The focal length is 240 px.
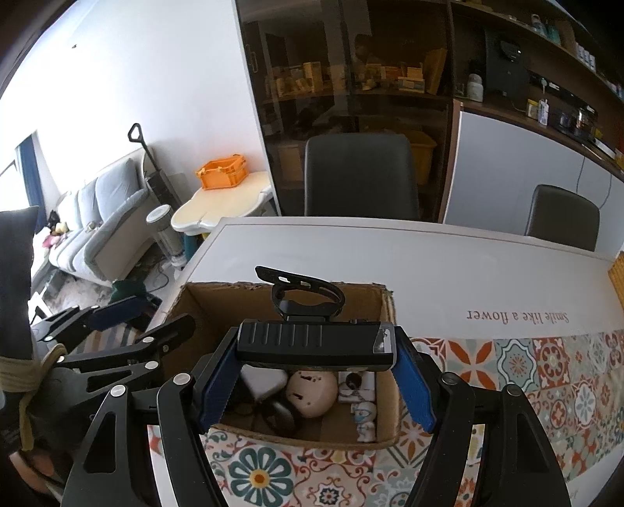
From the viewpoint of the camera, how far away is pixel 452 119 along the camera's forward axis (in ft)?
2.343

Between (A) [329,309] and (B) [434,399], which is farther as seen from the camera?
(A) [329,309]

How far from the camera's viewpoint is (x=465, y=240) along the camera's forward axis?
47.5 cm

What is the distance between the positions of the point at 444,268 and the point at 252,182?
1274mm

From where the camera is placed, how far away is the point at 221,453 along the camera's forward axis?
0.243m

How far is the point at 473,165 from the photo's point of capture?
74.6 centimetres

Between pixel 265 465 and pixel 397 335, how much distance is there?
0.282 meters

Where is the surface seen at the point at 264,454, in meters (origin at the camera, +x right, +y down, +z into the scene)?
(-0.069, 0.248, 0.244)

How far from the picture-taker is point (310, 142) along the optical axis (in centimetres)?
75.3

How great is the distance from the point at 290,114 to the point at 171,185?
4.084 feet

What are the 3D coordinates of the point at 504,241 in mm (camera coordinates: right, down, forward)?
(463, -68, 456)

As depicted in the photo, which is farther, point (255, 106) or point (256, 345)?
point (255, 106)

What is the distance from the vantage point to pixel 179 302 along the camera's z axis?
247 millimetres

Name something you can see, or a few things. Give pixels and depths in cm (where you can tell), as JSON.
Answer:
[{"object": "patterned tile-print mat", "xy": [546, 374]}, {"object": "white table", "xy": [390, 265], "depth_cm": 45.0}, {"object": "orange crate", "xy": [222, 172], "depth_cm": 130.3}, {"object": "grey sofa", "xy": [98, 218]}, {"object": "small white figurine", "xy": [365, 419], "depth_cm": 24.0}, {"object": "clamp mount", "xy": [312, 343], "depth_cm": 10.3}]

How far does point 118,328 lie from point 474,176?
127.0 centimetres

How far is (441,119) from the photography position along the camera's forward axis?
818 millimetres

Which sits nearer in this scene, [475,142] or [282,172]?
[475,142]

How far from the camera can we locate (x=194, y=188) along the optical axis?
1702 mm
